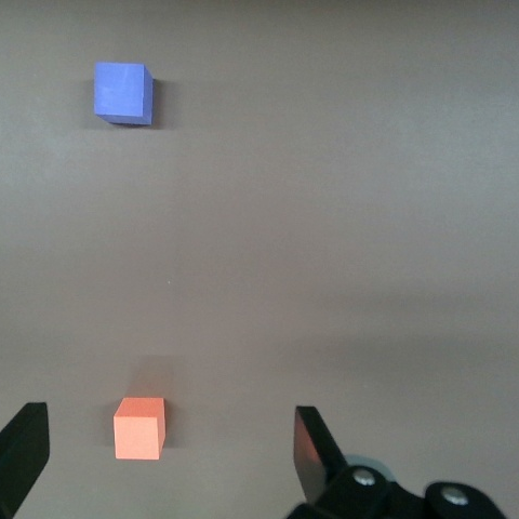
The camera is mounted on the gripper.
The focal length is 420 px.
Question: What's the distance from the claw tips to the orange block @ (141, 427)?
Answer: The orange block @ (141, 427) is 44.2 centimeters away.

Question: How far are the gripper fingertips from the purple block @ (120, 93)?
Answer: Around 43.0 centimeters, I'd say.

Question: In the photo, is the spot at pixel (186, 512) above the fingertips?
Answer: No.

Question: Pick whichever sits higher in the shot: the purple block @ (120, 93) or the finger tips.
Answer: The purple block @ (120, 93) is higher in the shot.

